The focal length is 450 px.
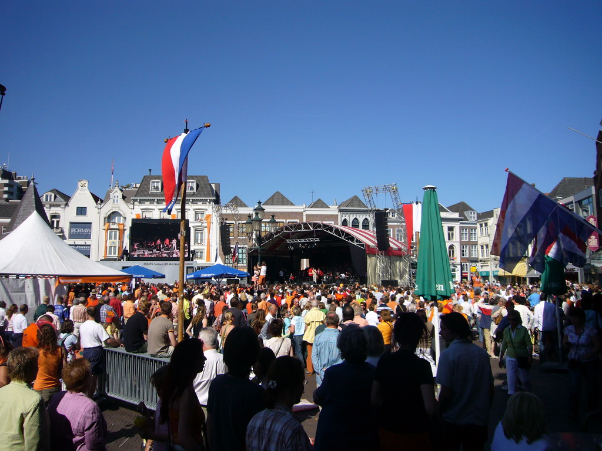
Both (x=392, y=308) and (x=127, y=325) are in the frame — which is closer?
(x=127, y=325)

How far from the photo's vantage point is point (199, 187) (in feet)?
180

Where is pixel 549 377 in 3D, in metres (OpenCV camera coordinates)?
(5.04, 3.09, 9.19)

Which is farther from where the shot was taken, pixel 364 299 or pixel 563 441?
pixel 364 299

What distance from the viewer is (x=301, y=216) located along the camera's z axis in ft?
173

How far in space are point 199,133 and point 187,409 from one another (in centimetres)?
521

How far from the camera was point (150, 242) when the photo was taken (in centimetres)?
4372

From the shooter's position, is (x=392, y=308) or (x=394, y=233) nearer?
(x=392, y=308)

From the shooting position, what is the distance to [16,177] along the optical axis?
3039 inches

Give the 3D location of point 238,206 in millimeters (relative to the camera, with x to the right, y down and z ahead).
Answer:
(-7251, -2213, 52562)

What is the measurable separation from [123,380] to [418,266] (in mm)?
5037

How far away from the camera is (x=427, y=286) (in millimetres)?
7367

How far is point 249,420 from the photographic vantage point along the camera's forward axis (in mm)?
2902

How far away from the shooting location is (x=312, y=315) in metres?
9.18

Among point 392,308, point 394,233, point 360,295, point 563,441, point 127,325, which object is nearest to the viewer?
point 563,441

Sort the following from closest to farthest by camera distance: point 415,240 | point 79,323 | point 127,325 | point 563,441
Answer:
1. point 563,441
2. point 127,325
3. point 79,323
4. point 415,240

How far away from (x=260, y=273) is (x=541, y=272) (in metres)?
15.6

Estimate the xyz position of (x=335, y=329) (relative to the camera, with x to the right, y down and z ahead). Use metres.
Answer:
(0.49, 1.45, 6.31)

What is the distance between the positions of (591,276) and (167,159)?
38601mm

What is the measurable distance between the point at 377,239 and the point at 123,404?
2236cm

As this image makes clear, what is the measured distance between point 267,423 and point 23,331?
26.6 feet

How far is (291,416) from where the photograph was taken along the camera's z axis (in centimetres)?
261

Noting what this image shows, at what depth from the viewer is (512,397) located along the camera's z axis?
2885 mm
